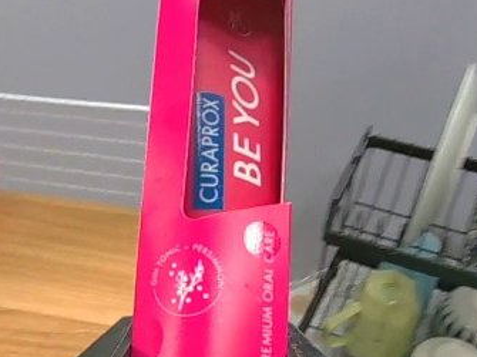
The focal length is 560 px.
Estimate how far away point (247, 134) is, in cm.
14.0
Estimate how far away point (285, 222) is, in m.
0.13
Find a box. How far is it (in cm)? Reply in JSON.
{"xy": [217, 216], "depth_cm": 12.4}
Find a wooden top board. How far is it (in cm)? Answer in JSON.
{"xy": [24, 286], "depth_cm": 30.1}
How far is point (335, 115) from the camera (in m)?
0.70
